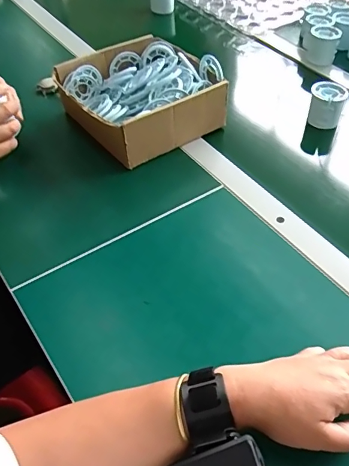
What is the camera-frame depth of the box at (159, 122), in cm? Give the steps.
Edges: (96, 141), (226, 81)
Physical size across the line of sight ≈ 22.5 cm
Size in the image = √((226 − 96)² + (141 − 81)²) = 143 px
Focal length ≈ 430 px
Depth = focal length × physical size / size in the image = 430 × 22.5 / 143 = 67.7 cm
